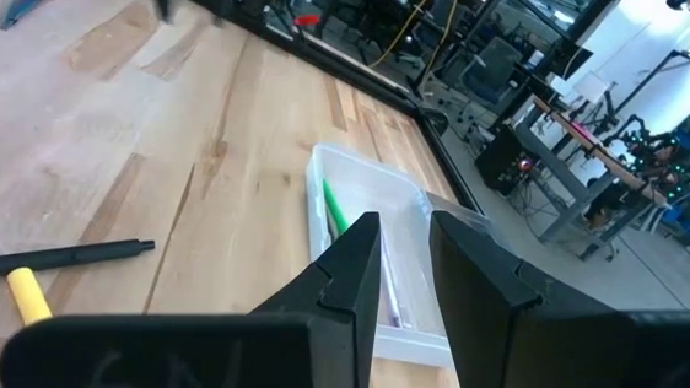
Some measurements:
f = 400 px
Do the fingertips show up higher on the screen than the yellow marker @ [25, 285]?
Yes.
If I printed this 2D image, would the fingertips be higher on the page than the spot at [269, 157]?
No.
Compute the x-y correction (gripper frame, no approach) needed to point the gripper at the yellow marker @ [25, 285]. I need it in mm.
Left by 175 mm and down by 62 mm.
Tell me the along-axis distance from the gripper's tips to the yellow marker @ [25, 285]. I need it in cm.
5.9 cm.
